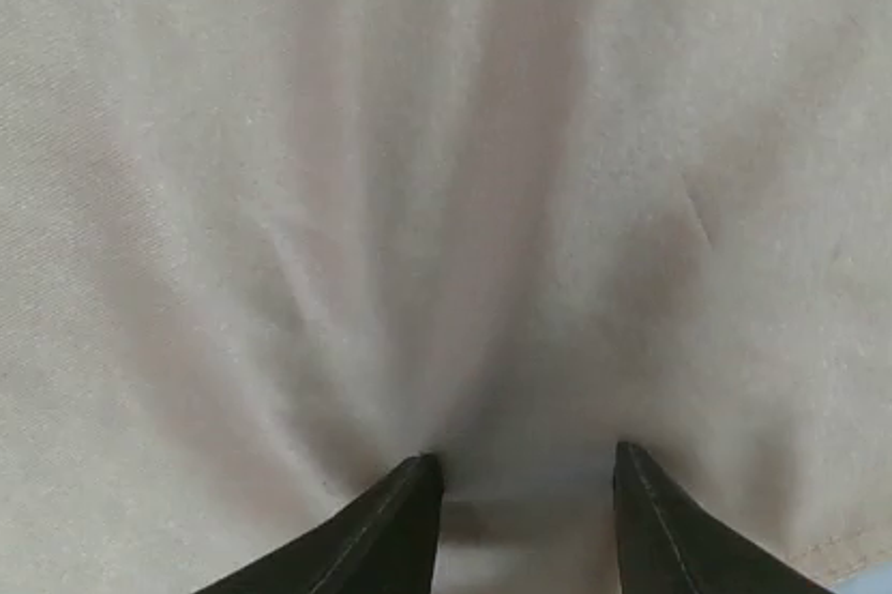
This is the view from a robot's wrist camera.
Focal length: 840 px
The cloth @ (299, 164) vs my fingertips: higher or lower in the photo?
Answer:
higher
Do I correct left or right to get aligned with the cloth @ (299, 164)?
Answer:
left
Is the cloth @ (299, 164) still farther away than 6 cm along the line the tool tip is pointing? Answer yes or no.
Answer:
no
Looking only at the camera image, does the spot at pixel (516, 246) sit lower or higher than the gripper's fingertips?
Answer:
higher
